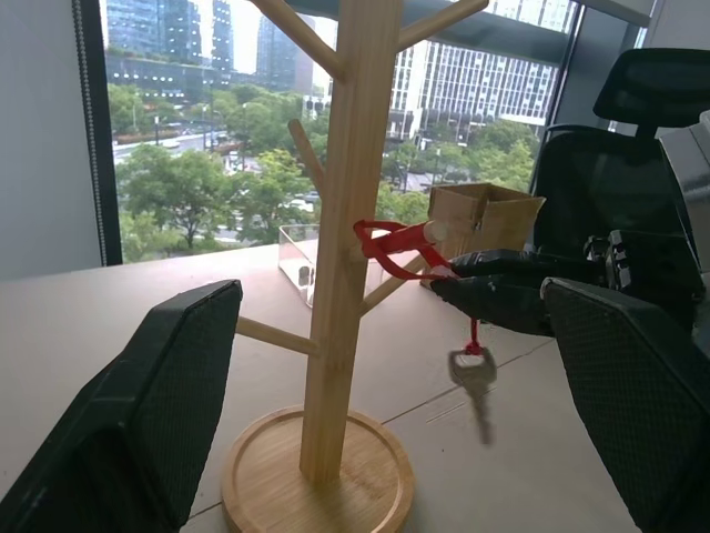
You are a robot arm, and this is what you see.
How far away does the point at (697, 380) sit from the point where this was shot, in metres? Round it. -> approximately 0.06 metres
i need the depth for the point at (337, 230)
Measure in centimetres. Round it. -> approximately 20 centimetres
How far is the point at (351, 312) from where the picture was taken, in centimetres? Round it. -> approximately 22 centimetres
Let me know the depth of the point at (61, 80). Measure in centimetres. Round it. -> approximately 66 centimetres
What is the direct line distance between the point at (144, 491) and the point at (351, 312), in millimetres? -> approximately 163 millimetres
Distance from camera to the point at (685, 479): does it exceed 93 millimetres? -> no
